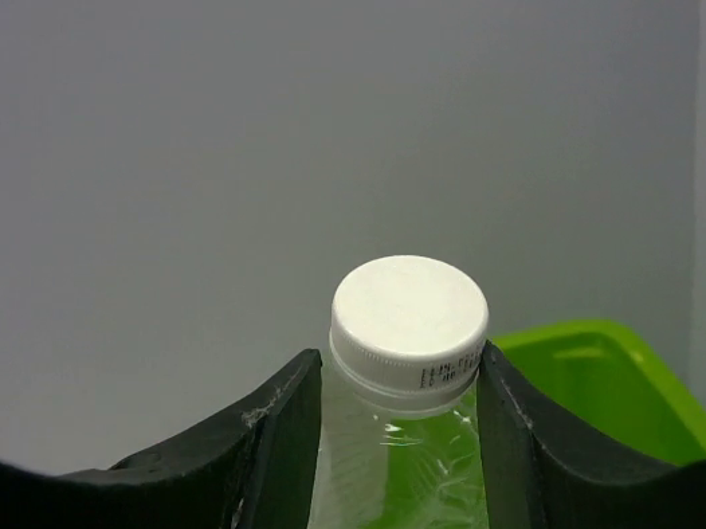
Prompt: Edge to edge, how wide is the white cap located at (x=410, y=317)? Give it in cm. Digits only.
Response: 3.8

